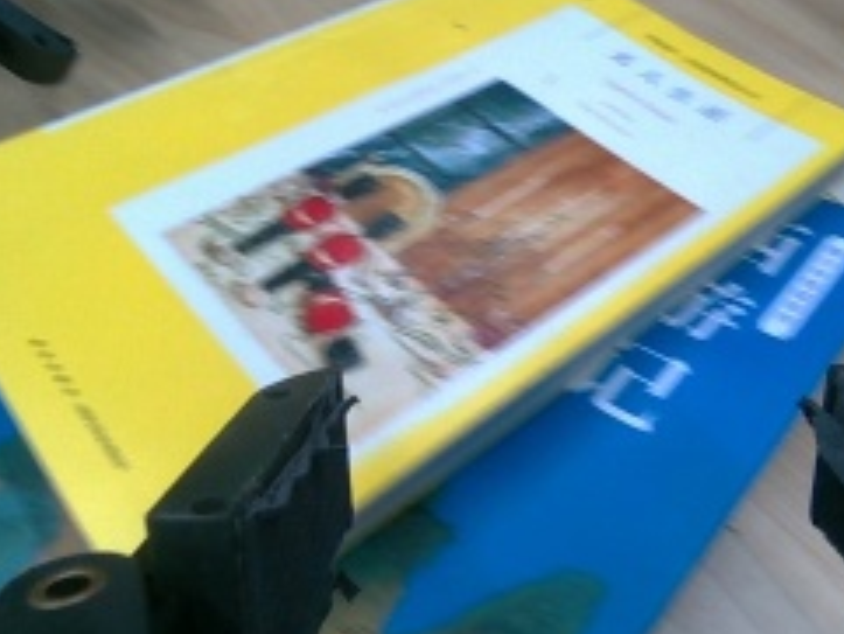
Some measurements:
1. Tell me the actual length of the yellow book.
222 mm
